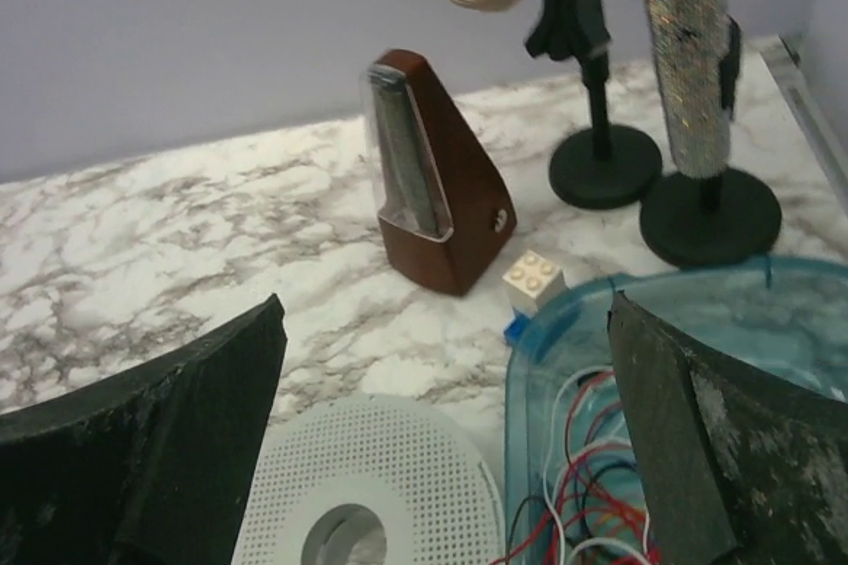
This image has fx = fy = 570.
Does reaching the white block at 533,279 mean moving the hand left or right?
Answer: Right
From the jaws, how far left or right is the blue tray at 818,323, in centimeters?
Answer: Right 26.6 cm
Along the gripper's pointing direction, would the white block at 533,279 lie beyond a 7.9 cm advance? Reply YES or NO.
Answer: YES
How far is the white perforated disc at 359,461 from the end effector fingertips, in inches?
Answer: About 10.3 in
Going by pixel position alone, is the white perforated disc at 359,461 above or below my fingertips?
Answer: Below
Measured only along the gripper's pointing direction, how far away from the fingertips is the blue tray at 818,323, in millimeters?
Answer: About 139 mm
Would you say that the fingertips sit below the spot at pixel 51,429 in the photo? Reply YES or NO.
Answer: NO
